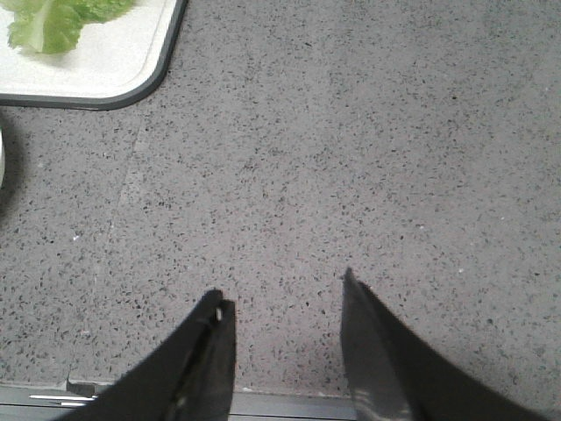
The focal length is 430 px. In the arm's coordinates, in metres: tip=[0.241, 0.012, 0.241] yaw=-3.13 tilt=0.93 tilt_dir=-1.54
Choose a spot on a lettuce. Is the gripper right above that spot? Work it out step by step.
Lettuce: at (46, 26)
Where the gripper would land: (296, 398)
Offset right in the picture ~ -0.187 m
Offset up in the picture ~ 0.263 m
Picture right, in the arm's axes = (cos(yaw), sin(yaw)) = (cos(-3.13), sin(-3.13)) = (-1.000, -0.012)
Picture up, in the arm's axes = (-sin(yaw), cos(yaw)) = (0.012, -1.000)
Move = offset right * picture right + offset up * picture up = -0.187 * (-1.000, -0.012) + 0.263 * (0.012, -1.000) = (0.190, -0.261) m
New position = tip + move = (0.241, 0.012) + (0.190, -0.261) = (0.431, -0.249) m
Length of the move = sqrt(0.190**2 + (-0.261)**2) = 0.323 m
Lined up (within 0.02 m)? 0.323 >= 0.02, so no
